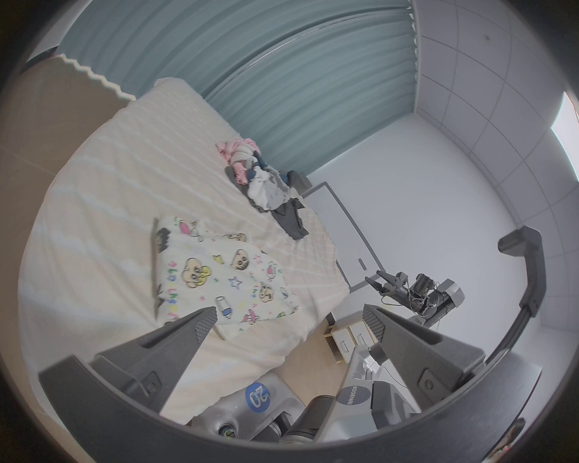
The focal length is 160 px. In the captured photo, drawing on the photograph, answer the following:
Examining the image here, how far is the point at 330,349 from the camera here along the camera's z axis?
4.527ft

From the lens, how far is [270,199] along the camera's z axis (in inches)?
26.11

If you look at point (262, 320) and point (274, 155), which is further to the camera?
point (274, 155)

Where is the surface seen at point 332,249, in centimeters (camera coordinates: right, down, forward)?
(44.2, 18.0, 156.2)

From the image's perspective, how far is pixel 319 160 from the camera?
2.204 meters

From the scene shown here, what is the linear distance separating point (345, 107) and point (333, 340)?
8.873ft

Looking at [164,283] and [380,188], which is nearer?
[164,283]

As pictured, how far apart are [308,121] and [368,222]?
139.7 cm

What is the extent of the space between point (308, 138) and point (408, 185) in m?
1.427

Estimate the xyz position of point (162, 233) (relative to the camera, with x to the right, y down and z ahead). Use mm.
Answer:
(-187, 2, 192)

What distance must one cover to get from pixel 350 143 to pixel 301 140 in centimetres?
86.1

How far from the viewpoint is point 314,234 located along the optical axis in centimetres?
149.2

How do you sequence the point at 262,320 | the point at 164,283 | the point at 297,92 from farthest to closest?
the point at 297,92 > the point at 262,320 > the point at 164,283

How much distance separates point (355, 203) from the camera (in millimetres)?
1938

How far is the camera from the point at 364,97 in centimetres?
143.8

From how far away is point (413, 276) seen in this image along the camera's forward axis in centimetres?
142.8

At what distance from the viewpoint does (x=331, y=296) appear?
89.5 cm

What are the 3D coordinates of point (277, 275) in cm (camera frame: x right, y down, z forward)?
(-3.0, 10.9, 37.8)

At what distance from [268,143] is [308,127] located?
51.4cm

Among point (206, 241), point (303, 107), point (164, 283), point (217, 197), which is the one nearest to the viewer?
point (164, 283)

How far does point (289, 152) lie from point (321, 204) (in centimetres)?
81.1

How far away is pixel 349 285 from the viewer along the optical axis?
1.688 m

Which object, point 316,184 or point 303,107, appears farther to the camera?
point 316,184
